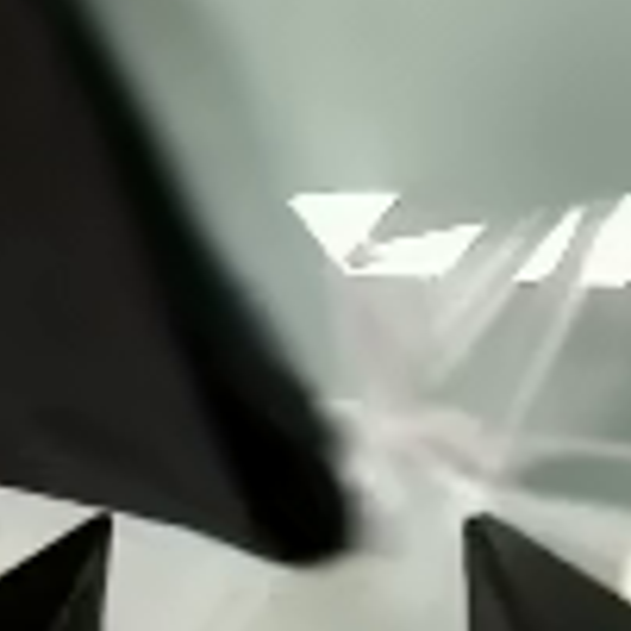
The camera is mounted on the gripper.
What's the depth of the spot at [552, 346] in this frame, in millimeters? around 157 mm
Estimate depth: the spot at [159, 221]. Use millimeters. around 184 mm
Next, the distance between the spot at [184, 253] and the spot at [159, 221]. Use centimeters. around 0.5 cm
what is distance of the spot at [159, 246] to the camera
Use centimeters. around 18.8 cm
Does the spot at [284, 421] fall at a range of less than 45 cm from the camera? yes
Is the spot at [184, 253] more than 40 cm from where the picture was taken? no
